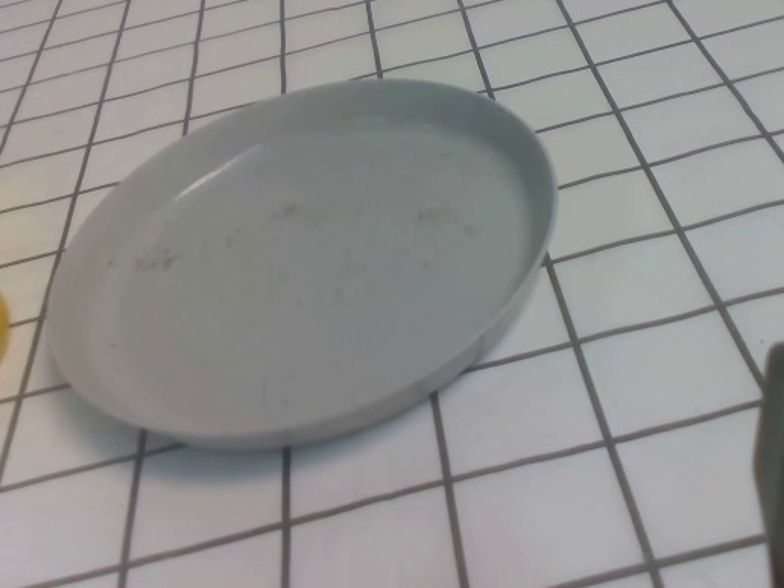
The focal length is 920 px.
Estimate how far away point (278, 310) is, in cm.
33.7
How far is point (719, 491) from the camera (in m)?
0.256
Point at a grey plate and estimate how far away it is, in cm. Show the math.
Pixel: (312, 260)
Edge pixels: (63, 371), (549, 163)
Span in pixels = √((549 − 63)² + (371 − 163)²) = 529 px
Actual span ≈ 18.8 cm
Depth = focal length × actual span / span in pixels = 920 × 18.8 / 529 = 32.7 cm
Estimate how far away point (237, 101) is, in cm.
45.9
